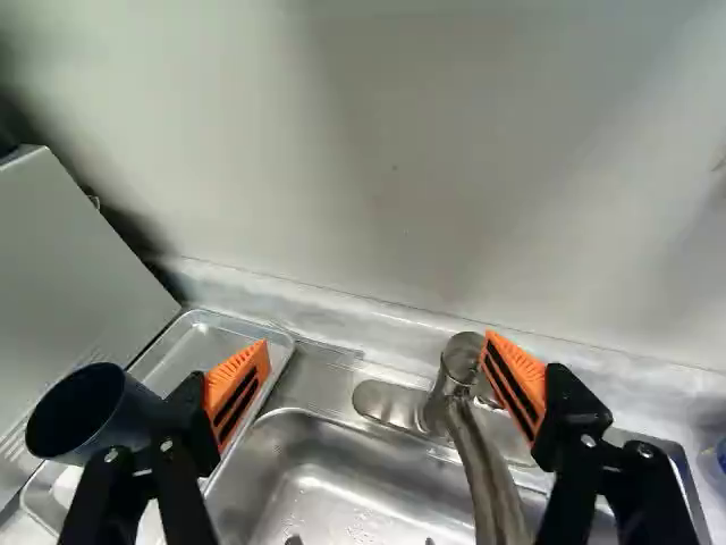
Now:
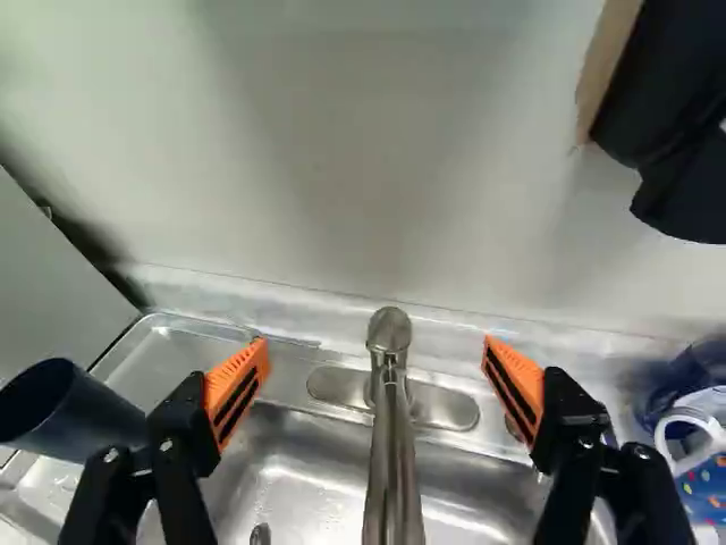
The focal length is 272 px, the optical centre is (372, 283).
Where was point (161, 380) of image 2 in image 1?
hidden
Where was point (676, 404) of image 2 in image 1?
out of view
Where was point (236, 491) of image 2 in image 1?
[269, 498]
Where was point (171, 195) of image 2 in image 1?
[226, 191]
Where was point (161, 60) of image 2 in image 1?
[234, 40]
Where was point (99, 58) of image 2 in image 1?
[163, 35]
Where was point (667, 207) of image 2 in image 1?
out of view
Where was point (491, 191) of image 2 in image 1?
[605, 205]
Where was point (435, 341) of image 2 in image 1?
hidden
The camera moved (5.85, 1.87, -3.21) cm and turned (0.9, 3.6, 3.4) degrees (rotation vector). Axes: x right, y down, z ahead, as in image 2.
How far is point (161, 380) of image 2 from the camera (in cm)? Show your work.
Same point in image 1: hidden, so can't triangulate
Estimated depth ≈ 44.7 cm
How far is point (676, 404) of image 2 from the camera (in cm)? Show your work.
Same point in image 1: out of view, so can't triangulate
Estimated depth ≈ 28.3 cm
